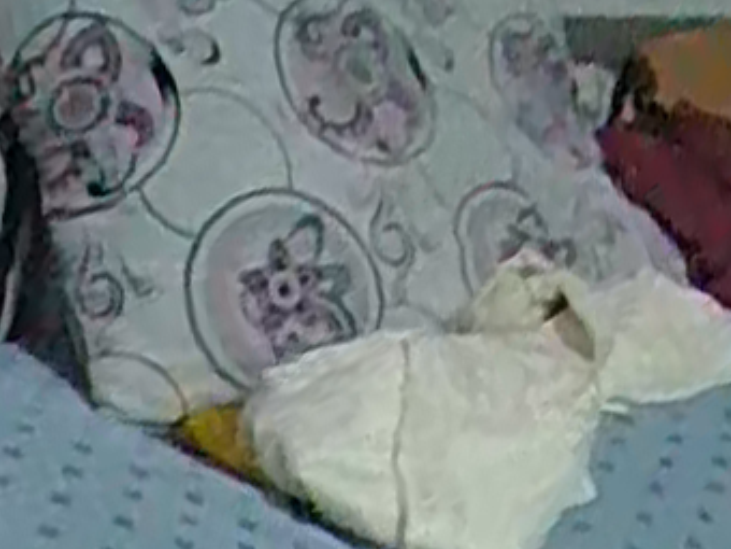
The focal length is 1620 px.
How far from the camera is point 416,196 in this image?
1.586 meters

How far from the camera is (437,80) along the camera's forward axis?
1706 millimetres

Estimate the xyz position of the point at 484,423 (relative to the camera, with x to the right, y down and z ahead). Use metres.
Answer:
(0.100, 0.124, 1.356)

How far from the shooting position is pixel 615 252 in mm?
1690

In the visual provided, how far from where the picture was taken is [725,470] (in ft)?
4.658

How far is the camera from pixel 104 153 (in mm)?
1470

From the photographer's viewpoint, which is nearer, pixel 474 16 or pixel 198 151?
pixel 198 151

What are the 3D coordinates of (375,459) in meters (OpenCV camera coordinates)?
(0.008, 0.150, 1.309)

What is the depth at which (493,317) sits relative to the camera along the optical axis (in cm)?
152.3

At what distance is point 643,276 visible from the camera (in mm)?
1677

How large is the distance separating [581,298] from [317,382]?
341mm

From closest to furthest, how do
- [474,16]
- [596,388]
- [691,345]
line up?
[596,388], [691,345], [474,16]

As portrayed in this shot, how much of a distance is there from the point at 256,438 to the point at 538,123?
0.613 meters

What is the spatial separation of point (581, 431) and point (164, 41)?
1.713ft

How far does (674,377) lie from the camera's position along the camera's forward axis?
1.533 meters

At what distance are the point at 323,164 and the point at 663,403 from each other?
0.386m

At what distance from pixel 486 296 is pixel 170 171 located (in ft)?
1.070

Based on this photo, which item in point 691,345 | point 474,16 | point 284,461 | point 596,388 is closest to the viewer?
point 284,461

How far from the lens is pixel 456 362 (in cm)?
138.9

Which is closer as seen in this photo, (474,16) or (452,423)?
(452,423)

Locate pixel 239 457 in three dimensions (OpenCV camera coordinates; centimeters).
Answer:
(-10.6, 15.5, 136.2)

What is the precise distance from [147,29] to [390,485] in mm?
503

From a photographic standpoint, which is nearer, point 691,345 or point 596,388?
point 596,388
